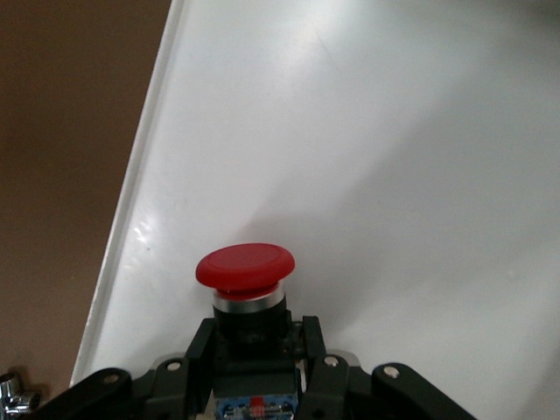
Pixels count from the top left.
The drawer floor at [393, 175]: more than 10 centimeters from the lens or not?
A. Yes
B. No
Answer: A
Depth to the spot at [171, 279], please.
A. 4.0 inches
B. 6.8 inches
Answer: B
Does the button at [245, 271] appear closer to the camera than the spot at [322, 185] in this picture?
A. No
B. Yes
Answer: B
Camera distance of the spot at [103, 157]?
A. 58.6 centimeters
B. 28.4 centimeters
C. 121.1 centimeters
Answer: B
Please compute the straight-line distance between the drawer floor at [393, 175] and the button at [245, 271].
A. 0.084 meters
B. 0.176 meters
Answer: A
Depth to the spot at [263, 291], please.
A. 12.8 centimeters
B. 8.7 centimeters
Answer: A
